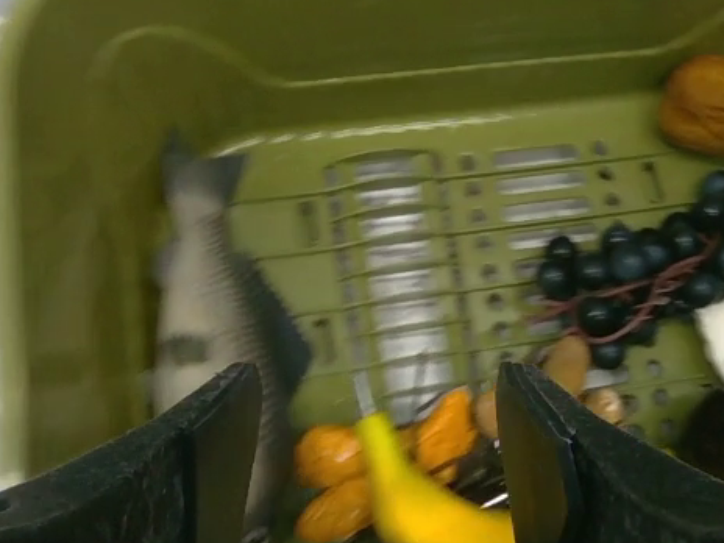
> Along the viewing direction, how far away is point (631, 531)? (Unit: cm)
Around 6.4 centimetres.
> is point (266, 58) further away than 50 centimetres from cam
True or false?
false
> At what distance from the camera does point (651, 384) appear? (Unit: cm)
About 34.3 centimetres from the camera.
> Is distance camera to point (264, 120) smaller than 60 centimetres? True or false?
true
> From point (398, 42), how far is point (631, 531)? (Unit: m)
Roughly 0.289 metres in a straight line.
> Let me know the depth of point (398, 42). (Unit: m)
Close to 0.320 metres.
